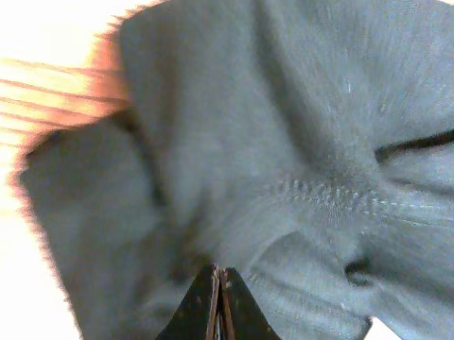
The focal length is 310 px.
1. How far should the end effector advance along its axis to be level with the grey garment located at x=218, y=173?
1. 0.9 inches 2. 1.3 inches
2
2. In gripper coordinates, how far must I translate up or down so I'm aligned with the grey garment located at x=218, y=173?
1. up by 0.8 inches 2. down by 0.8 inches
1
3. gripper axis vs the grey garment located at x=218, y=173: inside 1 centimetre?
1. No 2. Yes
1
